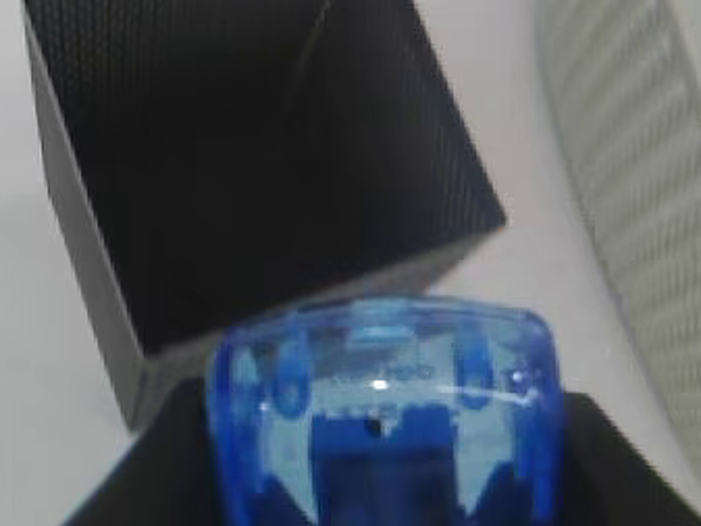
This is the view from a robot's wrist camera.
Operator: Distance of the surface at column 396, row 418 from the lens? Measure in centimetres. Tell me briefly.
Robot: Its depth is about 10.3 centimetres.
Operator: What distance is the surface at column 658, row 42 from the camera at? Measure in centimetres. Tell me briefly.
Robot: 24.1 centimetres, roughly.
Operator: Which is closest to the camera between the surface at column 662, row 393 and the surface at column 660, row 23? Tell me briefly.
Robot: The surface at column 660, row 23 is the nearer one.
Operator: How far from the surface at column 658, row 42 is the surface at column 660, row 23? Measure in centimetres. Tell me briefly.
Robot: About 0.4 centimetres, straight-line.
Operator: How much distance lies between the surface at column 302, row 452 and the surface at column 689, row 175, point to point? Measure in centimetres. Tell me briefly.
Robot: I'd say 16.7 centimetres.
